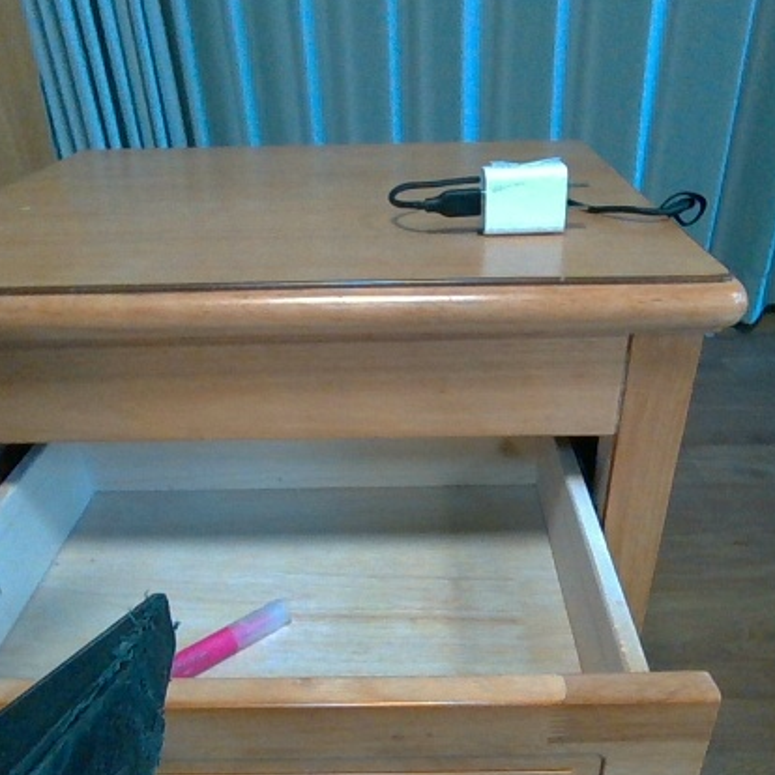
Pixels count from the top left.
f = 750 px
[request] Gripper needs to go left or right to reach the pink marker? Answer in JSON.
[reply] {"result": "left"}
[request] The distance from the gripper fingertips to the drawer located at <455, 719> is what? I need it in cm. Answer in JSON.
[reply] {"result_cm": 18.5}
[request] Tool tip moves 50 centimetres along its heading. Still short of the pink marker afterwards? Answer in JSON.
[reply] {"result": false}
